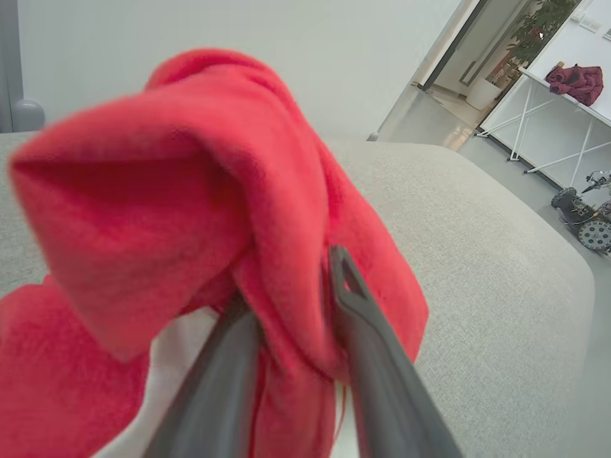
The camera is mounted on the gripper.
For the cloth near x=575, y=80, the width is 26.8 cm.
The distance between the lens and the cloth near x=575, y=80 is 258.0 cm.
